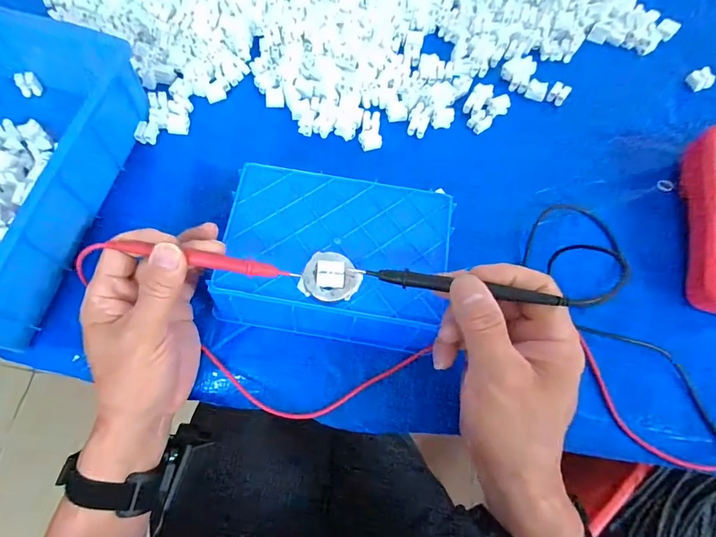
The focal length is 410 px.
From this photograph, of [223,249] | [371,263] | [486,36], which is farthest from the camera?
[486,36]

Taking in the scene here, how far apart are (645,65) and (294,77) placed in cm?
42.3

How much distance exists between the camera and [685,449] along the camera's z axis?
1.171 ft

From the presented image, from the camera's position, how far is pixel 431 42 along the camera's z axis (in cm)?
50.5

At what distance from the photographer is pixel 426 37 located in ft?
1.662

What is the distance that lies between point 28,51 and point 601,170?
1.988 feet

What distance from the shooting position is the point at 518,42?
51.2cm

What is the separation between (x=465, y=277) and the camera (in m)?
0.276

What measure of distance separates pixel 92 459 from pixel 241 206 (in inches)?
8.47

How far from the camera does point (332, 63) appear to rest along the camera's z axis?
0.456 m

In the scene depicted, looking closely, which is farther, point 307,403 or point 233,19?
point 233,19

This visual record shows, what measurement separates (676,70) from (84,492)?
733 millimetres

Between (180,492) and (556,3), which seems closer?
(180,492)

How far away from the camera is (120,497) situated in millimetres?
283

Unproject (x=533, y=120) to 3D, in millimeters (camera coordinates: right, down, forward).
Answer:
(194, -164, 480)

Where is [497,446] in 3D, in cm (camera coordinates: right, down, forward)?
(8.6, 11.2, 26.0)

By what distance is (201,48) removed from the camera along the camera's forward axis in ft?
1.491

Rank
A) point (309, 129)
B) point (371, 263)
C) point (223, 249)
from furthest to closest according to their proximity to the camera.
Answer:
point (309, 129) → point (371, 263) → point (223, 249)

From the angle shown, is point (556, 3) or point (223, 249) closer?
point (223, 249)

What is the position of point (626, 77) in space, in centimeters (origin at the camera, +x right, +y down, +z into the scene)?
(31.6, -22.6, 52.2)

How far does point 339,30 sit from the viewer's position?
1.540ft

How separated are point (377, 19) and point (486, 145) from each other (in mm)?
199

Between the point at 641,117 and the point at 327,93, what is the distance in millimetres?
354
